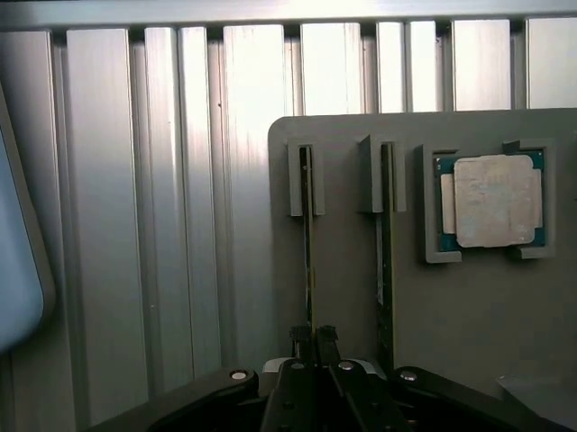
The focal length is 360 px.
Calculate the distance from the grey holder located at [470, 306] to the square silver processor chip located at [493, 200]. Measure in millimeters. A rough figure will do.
57 mm

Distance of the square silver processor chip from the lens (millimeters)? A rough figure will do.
166 mm

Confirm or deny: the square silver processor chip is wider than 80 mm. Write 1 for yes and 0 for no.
0

